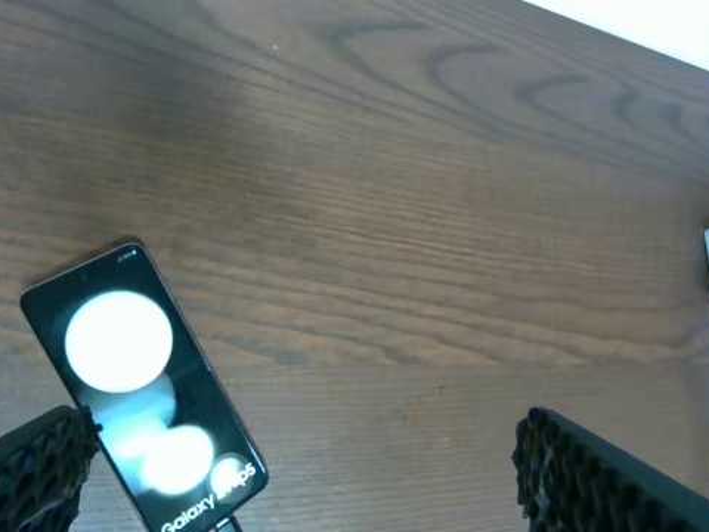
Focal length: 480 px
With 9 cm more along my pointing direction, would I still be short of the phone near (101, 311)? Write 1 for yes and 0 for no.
1
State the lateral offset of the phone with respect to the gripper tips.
Left by 11.2 cm.
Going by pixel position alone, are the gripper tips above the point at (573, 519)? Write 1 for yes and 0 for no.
1.
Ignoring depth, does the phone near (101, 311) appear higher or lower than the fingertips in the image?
Higher.
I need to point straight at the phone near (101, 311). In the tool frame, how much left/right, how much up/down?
Left by 11.2 cm and down by 6.6 cm.
